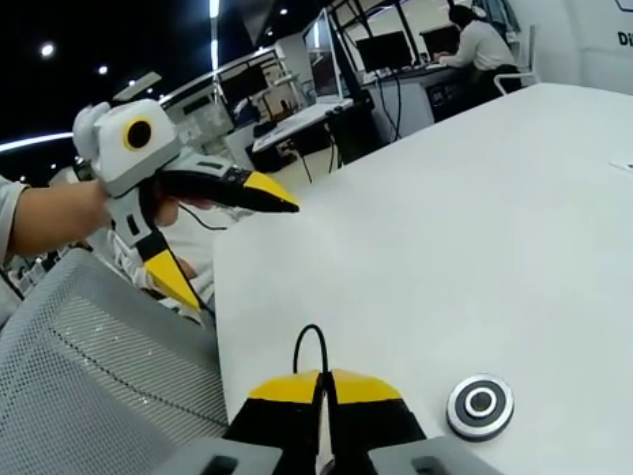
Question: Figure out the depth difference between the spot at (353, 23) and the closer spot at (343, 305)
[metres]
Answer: approx. 3.23 m

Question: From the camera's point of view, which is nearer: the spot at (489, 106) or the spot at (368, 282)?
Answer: the spot at (368, 282)

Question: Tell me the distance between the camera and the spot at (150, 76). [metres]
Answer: approx. 3.44 m

